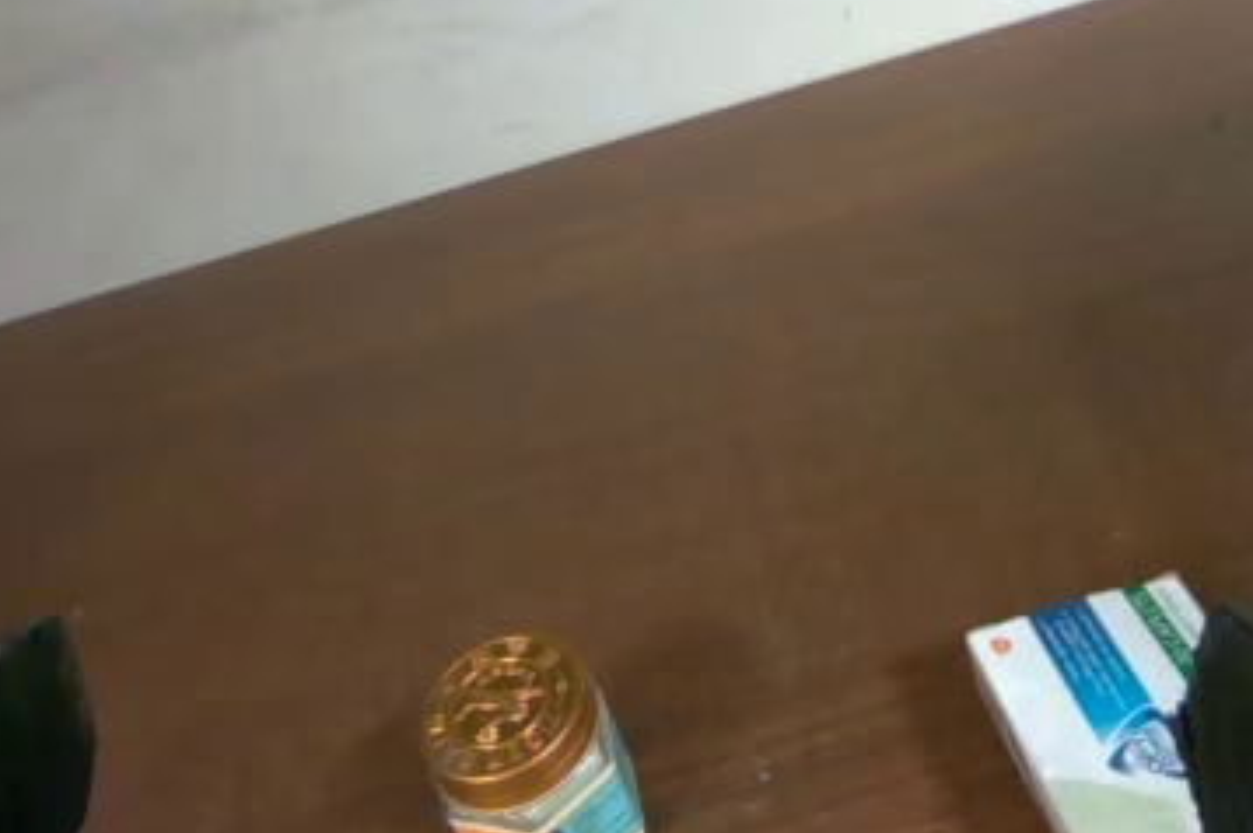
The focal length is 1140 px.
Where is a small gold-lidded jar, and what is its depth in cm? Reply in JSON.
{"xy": [530, 771], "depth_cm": 23.5}
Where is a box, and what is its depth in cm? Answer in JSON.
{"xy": [1083, 666], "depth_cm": 24.5}
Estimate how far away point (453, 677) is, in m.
0.256
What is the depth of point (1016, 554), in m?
0.311
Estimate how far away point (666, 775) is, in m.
0.280
